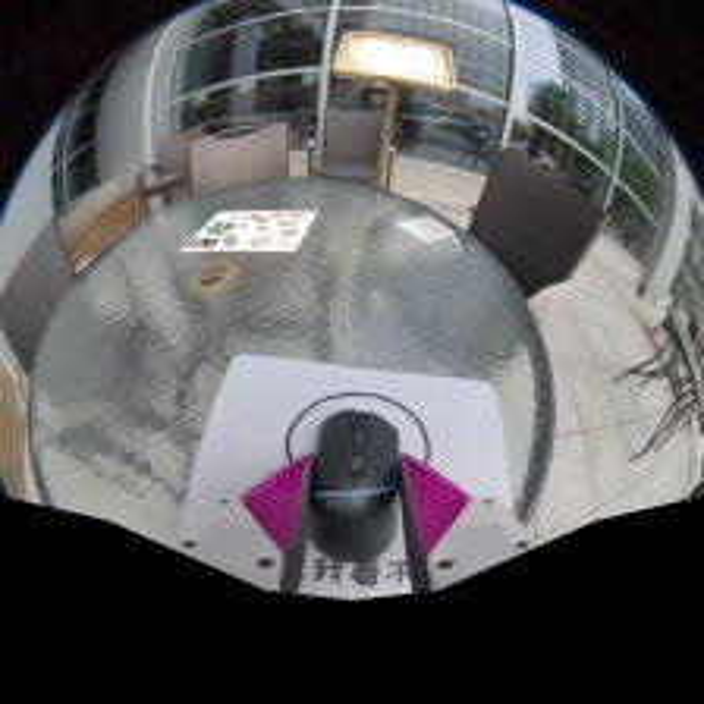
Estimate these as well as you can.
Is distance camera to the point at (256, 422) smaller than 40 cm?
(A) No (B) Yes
B
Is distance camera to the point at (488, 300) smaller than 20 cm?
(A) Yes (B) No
B
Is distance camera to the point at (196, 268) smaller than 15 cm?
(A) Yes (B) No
B
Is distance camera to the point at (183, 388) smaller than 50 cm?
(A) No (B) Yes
B
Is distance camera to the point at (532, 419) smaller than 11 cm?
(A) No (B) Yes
A
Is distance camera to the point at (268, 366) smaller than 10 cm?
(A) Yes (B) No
B
